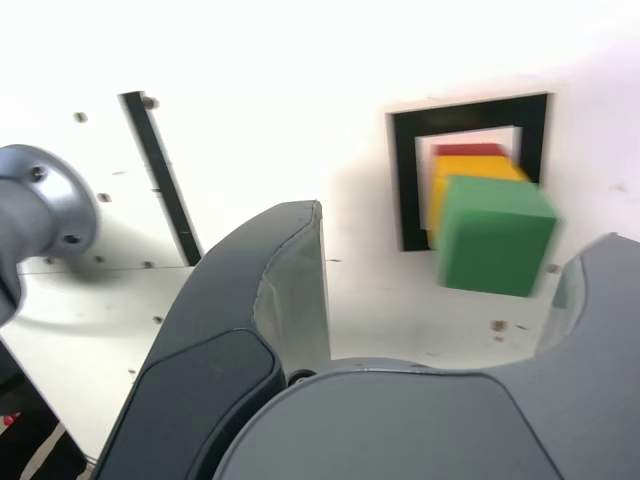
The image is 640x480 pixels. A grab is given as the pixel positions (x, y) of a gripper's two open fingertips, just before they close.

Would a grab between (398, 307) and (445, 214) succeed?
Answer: No

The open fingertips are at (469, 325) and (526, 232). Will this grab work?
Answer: No

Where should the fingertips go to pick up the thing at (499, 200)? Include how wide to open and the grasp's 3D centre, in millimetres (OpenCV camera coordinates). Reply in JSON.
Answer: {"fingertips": [[394, 249], [585, 205]], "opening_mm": 86, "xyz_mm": [79, -5, 183]}

